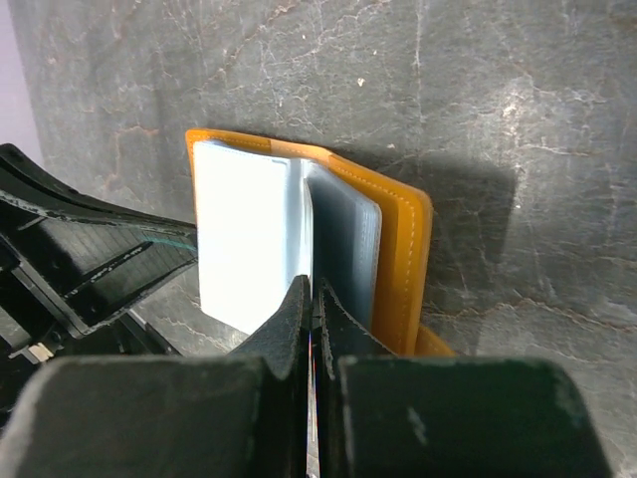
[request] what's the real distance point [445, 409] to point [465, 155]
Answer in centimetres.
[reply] 10.4
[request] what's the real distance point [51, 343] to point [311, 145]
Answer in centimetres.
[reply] 16.1
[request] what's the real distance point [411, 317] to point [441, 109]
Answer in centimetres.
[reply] 6.5
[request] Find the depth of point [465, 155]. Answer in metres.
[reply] 0.121
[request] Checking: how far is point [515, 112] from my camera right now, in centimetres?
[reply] 10.8
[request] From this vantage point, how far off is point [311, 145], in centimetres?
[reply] 16.3
